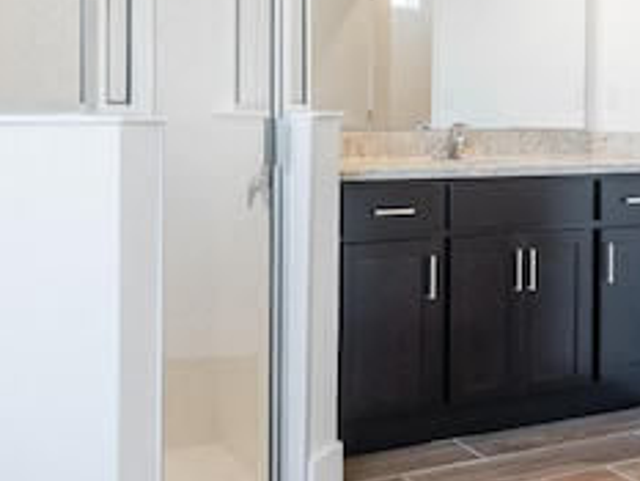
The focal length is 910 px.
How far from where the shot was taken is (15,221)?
170 cm

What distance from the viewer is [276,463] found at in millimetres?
2649

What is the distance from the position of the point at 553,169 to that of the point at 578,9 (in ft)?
3.12

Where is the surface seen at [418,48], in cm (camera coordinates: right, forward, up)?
(38, 340, 74)

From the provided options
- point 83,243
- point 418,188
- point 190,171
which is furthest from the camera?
point 418,188

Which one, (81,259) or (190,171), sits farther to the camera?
(190,171)

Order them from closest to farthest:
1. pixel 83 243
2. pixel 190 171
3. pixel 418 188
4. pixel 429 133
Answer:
pixel 83 243 < pixel 190 171 < pixel 418 188 < pixel 429 133

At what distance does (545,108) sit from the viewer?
3.74 m

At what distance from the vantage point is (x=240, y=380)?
2512 millimetres

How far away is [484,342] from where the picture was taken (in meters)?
3.15

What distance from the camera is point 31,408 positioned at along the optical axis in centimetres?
176

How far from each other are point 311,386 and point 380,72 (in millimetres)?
1280

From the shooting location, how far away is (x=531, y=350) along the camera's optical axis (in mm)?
3244

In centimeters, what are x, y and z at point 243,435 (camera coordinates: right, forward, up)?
(-21, 256, -51)

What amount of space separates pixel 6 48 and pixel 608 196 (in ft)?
7.19

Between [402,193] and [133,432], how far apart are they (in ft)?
4.39

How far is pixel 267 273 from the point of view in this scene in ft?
8.33

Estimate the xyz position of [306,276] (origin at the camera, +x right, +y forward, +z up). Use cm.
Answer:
(-4, 255, -9)

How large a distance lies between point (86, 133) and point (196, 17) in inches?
26.9

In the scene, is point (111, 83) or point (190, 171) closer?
point (111, 83)

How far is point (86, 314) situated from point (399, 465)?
4.93 feet

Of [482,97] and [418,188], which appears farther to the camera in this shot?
[482,97]

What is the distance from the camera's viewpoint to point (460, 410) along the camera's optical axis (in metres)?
3.17
